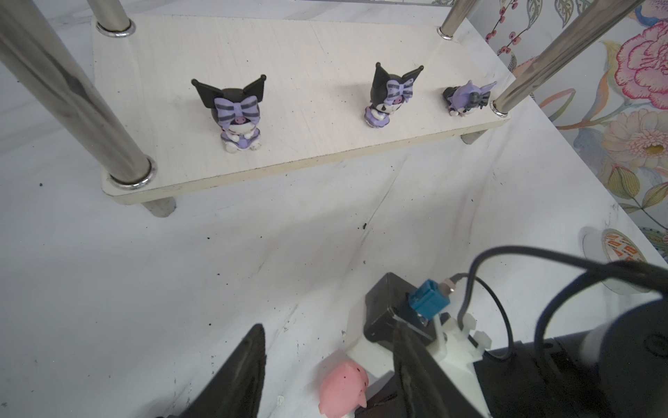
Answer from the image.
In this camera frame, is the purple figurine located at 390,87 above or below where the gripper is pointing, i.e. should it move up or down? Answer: Direction: up.
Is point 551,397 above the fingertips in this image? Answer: No.
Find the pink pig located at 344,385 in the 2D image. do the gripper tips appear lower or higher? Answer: In the 2D image, the gripper tips appear higher than the pink pig located at 344,385.
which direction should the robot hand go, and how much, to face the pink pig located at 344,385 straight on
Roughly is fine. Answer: 1 centimeter right and 13 centimeters down should do it.
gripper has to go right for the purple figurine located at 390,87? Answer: Yes.
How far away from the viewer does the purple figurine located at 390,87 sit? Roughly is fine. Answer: It's 22 centimeters away.
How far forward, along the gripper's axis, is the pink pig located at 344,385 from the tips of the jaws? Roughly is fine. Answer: Looks like 5 centimeters.
